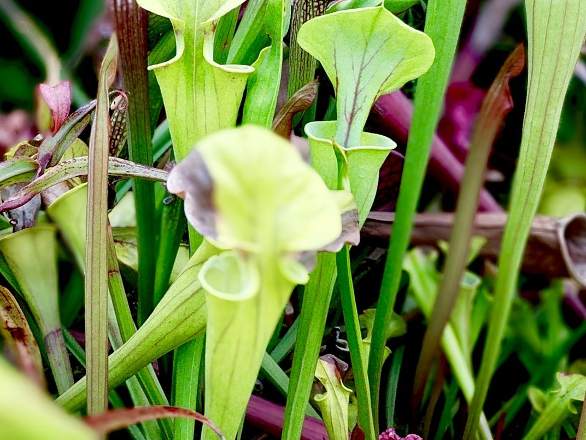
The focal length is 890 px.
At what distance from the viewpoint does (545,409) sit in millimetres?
344

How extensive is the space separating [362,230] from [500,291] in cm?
6

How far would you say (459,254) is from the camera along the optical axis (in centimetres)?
34

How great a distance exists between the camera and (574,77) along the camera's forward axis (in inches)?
20.8

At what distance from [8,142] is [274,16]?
19cm

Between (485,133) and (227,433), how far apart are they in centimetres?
14

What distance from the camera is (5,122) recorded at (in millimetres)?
423

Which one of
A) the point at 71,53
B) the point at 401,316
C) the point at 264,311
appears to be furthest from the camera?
the point at 71,53

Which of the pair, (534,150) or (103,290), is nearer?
(103,290)

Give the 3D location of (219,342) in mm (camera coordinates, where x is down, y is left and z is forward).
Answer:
(32, 20, 235)

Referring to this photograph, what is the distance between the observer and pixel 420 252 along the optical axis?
1.28 feet

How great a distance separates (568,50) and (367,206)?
0.29 ft

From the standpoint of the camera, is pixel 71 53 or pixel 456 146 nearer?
pixel 456 146

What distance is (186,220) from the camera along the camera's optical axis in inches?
11.2

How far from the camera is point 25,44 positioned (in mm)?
609

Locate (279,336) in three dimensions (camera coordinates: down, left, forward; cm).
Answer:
(4, 1, 33)

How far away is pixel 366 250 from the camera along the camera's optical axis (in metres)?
0.34

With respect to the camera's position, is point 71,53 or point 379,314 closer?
point 379,314

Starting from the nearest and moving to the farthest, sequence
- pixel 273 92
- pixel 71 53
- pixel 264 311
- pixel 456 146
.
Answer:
pixel 264 311 < pixel 273 92 < pixel 456 146 < pixel 71 53

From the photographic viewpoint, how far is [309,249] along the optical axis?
0.21 m

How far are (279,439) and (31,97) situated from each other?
394mm

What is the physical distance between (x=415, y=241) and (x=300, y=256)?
0.17m

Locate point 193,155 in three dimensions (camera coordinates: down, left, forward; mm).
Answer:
(-15, 24, 211)
